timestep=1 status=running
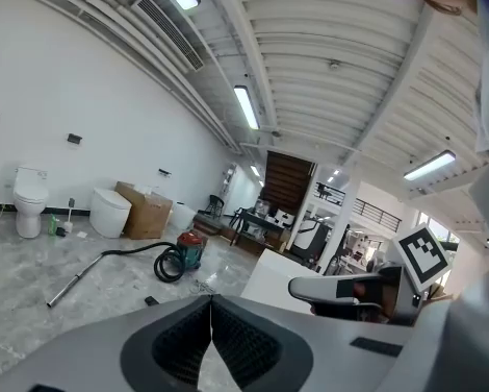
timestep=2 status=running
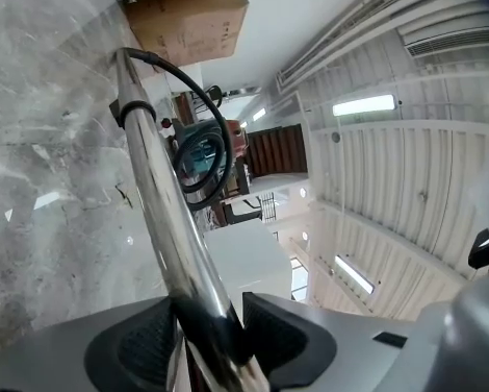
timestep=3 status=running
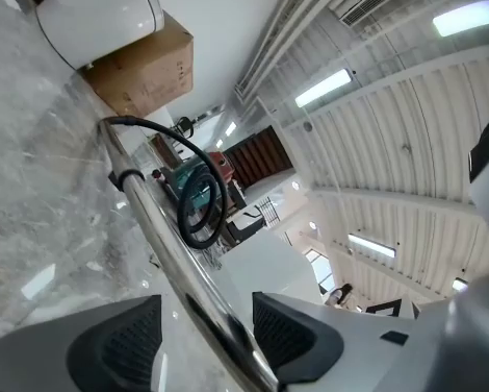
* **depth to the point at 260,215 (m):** 4.28
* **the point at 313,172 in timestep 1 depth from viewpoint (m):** 4.15
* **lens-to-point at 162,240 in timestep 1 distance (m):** 2.18
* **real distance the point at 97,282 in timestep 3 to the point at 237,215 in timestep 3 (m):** 3.84
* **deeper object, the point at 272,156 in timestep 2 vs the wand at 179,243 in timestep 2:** point at 272,156 in timestep 2
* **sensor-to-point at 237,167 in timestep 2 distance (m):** 2.92
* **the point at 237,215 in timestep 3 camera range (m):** 3.93
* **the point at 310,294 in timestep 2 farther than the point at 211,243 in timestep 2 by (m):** 3.76
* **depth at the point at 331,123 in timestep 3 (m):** 2.83
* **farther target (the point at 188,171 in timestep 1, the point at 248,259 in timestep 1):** point at 188,171 in timestep 1
